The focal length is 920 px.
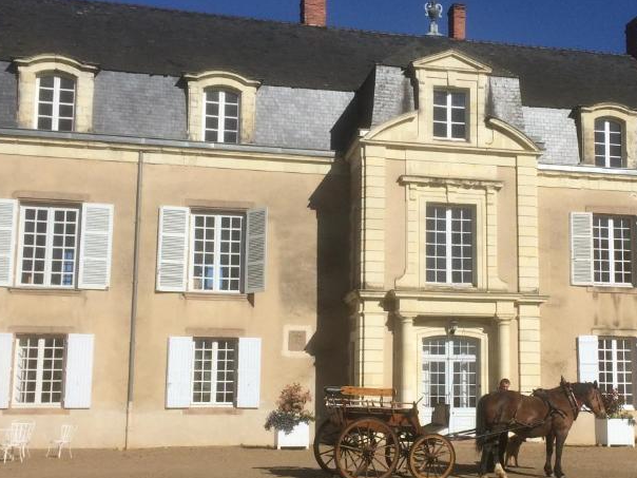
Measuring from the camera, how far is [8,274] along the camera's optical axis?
1650 centimetres

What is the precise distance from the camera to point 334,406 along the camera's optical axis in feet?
34.6

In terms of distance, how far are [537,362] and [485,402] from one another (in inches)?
219

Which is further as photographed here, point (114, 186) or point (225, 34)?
point (225, 34)

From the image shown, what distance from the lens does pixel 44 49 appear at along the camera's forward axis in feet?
60.0

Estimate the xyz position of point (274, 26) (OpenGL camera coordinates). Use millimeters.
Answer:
(-964, 4750, -21018)

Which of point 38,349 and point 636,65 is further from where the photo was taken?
point 636,65

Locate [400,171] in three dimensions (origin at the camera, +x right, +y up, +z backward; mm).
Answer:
(1504, 1238, -16871)

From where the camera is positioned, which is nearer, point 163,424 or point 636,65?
point 163,424

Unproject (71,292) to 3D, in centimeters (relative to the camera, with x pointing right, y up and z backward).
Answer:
(-438, -97, -1668)

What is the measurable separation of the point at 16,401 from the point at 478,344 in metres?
8.25

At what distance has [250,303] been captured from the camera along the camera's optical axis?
1712cm

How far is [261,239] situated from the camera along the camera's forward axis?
1716 centimetres

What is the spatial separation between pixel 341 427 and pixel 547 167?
30.8 ft

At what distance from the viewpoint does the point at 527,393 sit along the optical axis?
16156 millimetres

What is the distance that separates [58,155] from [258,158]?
3.58m

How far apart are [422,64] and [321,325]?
5230mm

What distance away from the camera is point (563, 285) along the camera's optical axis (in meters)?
17.8

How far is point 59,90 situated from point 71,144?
1174 millimetres

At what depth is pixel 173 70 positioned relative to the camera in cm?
1822

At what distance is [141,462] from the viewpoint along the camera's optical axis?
13.9 metres
